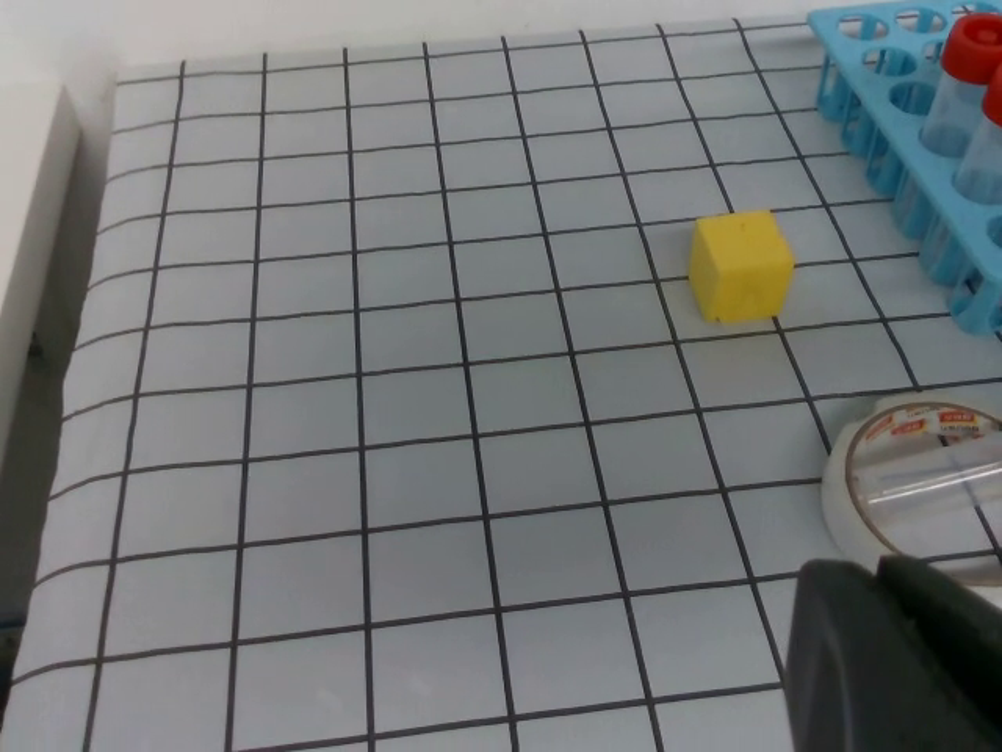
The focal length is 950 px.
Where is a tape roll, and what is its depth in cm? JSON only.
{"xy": [902, 414], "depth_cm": 41.6}
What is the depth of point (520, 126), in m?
0.588
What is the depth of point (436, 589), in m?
0.382
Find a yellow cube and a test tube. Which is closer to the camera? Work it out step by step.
Yellow cube: at (742, 259), depth ~ 44.9 cm
Test tube: at (973, 54), depth ~ 40.1 cm
Comparison: 40.1 < 44.9
Closer to the camera: test tube
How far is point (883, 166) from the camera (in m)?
0.522
